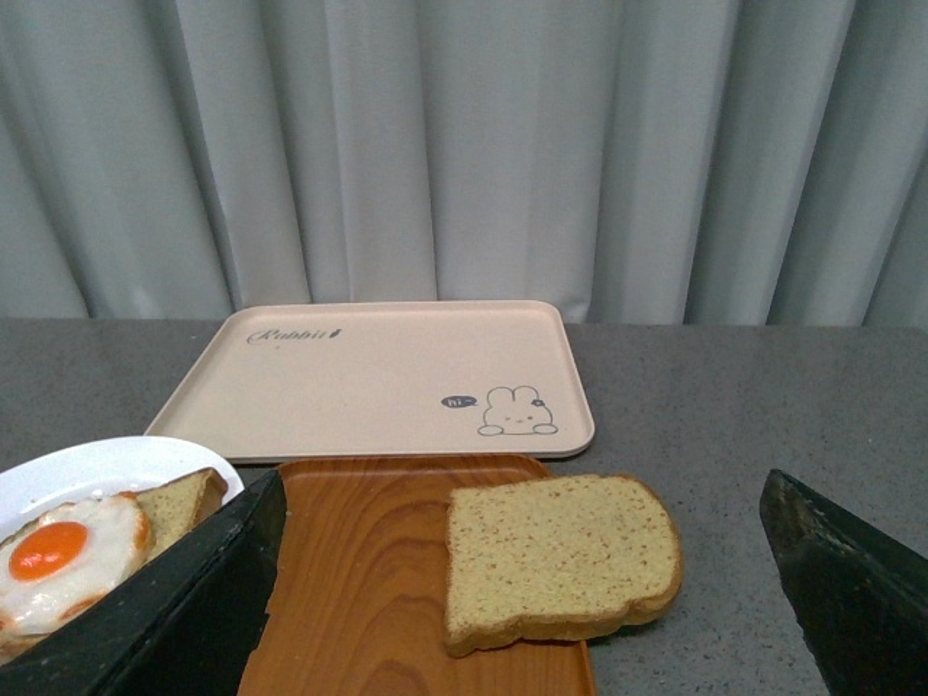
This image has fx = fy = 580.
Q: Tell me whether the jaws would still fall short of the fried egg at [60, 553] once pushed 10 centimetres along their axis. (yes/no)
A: yes
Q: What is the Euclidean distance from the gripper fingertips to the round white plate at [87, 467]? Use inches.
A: Straight-line range from the fingertips to the round white plate at [87, 467]: 17.5 inches.
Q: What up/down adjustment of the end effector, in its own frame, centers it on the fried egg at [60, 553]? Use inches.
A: For the arm to point straight at the fried egg at [60, 553], its up/down shift in gripper coordinates is 7.6 inches down.
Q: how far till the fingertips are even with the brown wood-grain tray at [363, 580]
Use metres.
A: Only counting the approach direction, the brown wood-grain tray at [363, 580] is forward of the fingertip plane by 0.168 metres.
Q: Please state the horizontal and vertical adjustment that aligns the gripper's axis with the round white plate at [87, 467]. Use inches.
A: Aligning the claw with the round white plate at [87, 467] in the tool frame takes 11.5 inches to the left and 8.6 inches down.
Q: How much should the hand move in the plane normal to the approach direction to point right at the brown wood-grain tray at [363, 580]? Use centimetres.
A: The sideways and vertical offset from the gripper's axis to the brown wood-grain tray at [363, 580] is 7.3 centimetres to the left and 23.8 centimetres down.
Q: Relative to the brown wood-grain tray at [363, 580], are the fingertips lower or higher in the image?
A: In the image, the fingertips appear higher than the brown wood-grain tray at [363, 580].
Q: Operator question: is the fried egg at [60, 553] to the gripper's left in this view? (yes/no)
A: yes
